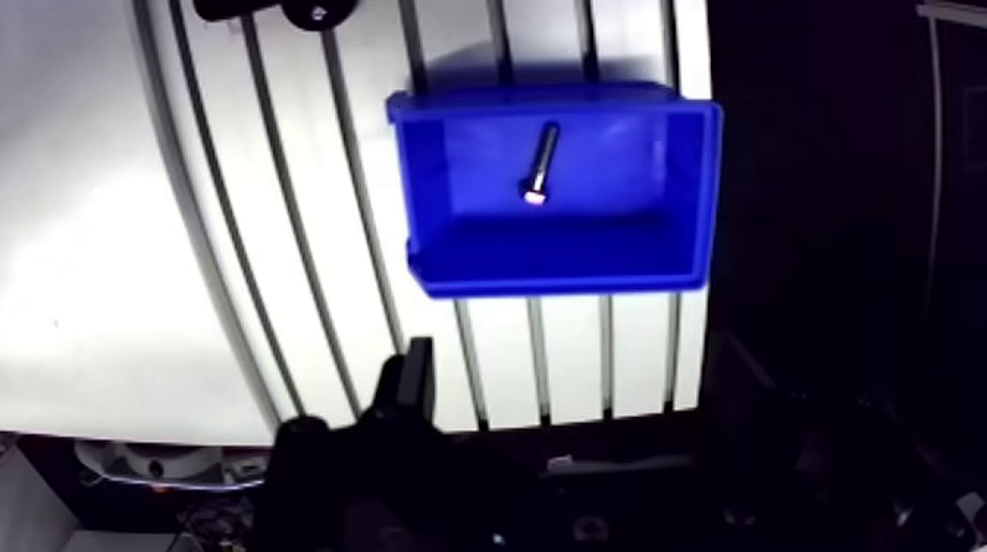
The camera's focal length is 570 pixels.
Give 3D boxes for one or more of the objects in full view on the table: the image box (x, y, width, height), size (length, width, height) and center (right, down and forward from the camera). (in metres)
1. blue plastic bin: [388, 82, 335, 216]; [0.163, 0.105, 0.075]; [0.032, -0.053, 0.306] m

